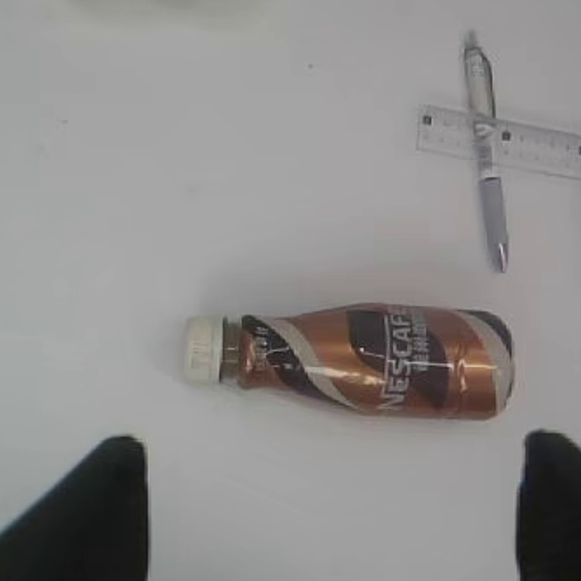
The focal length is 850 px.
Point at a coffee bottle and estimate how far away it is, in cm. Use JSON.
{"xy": [362, 360], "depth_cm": 41.3}
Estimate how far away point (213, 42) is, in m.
0.488
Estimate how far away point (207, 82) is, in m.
0.481
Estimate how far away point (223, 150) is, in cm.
47.5
